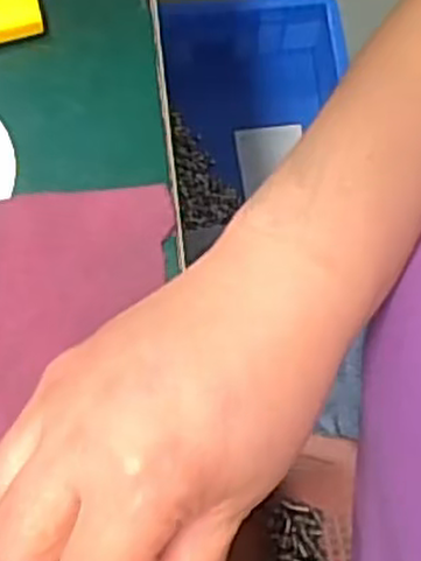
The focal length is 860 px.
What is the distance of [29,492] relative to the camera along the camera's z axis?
8.58 inches

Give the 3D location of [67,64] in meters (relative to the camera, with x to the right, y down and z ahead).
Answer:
(-0.055, -0.082, 0.326)

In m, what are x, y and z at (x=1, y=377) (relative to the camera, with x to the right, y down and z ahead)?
(-0.070, 0.032, 0.280)

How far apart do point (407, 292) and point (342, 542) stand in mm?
272

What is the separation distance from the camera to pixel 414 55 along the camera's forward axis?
30.9cm

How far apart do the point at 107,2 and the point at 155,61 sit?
0.032 meters

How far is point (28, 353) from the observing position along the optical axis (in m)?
0.283

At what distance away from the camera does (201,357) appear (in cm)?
22.7

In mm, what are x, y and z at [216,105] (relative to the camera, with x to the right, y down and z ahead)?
(6, -241, 1192)

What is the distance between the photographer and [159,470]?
0.687ft

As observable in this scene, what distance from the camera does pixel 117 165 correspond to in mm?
312

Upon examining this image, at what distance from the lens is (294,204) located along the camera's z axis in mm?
262

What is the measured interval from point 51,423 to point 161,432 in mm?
33

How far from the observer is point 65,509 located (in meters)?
0.218

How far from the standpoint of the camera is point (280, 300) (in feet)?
0.798
